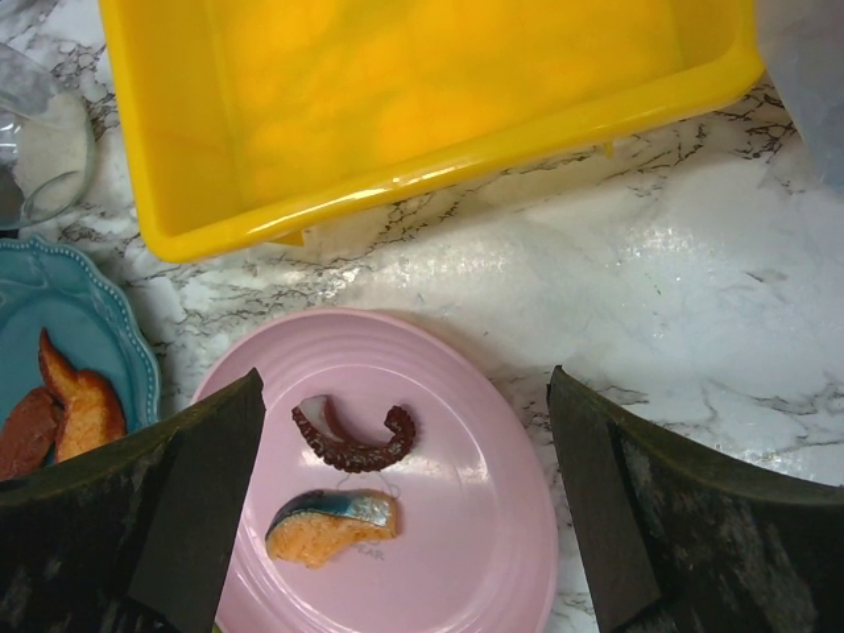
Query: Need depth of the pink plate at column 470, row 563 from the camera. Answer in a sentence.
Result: Relative to the camera, the pink plate sits at a depth of 24.7cm.
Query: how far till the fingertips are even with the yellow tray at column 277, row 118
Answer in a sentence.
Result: The forward distance from the fingertips along the gripper's axis to the yellow tray is 17.5cm.
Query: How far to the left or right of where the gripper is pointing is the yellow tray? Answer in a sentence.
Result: The side-to-side move that centers the gripper on the yellow tray is 7.1cm to the left.
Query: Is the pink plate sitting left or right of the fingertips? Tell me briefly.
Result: The pink plate lies to the gripper's right.
